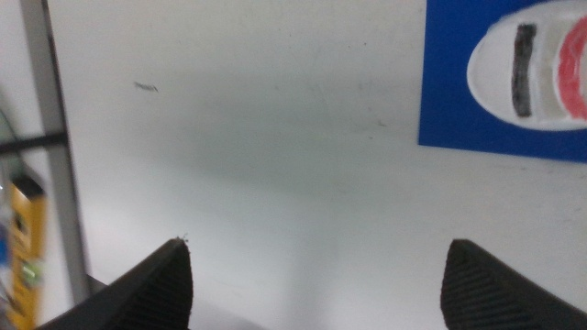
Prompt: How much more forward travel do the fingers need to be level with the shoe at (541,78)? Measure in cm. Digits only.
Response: 9.8

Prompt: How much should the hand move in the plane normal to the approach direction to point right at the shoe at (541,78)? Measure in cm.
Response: 11.0 right and 4.3 up

